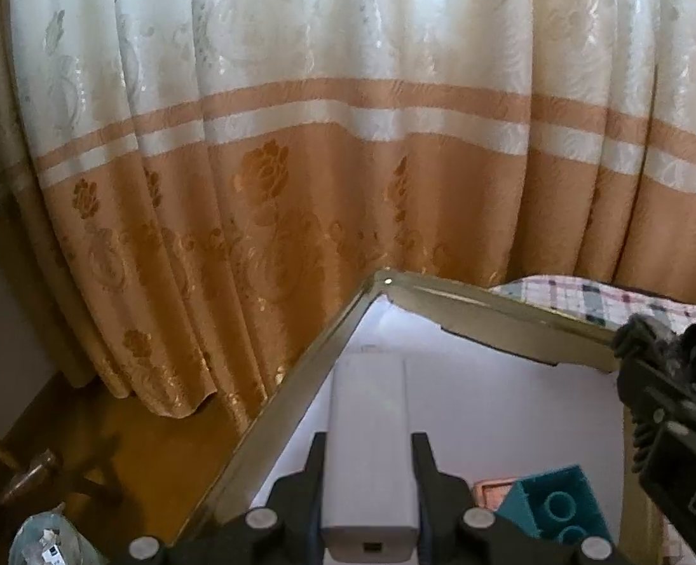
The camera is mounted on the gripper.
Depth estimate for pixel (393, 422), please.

0.095m.

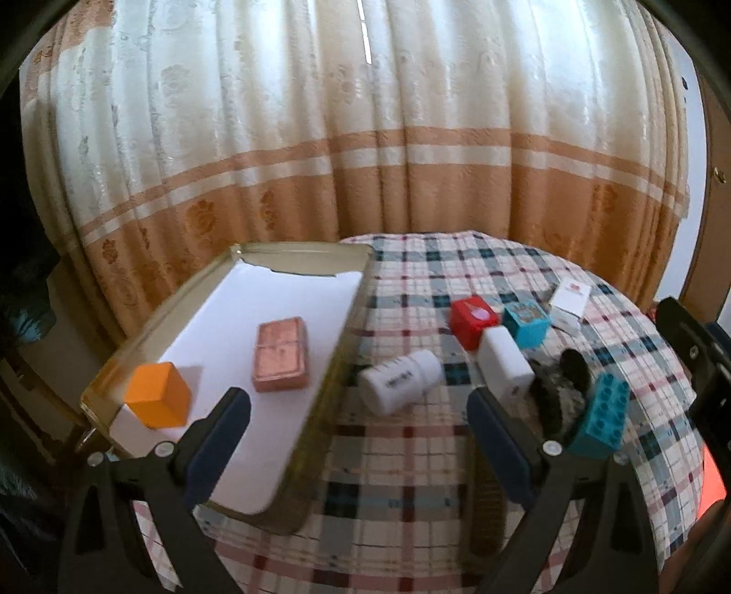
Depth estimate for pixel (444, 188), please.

0.434m.

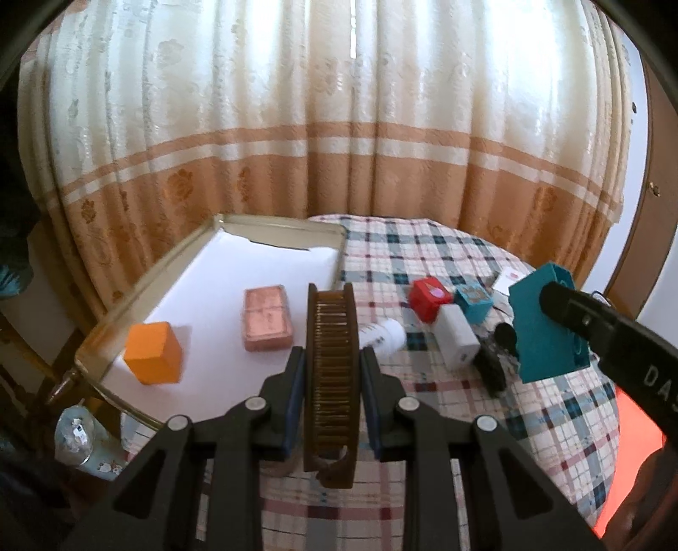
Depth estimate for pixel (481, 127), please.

0.392m.

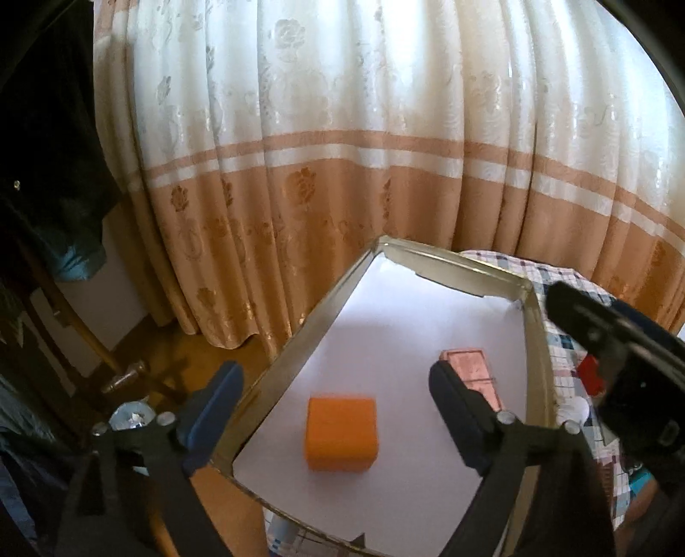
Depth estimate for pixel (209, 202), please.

0.647m.

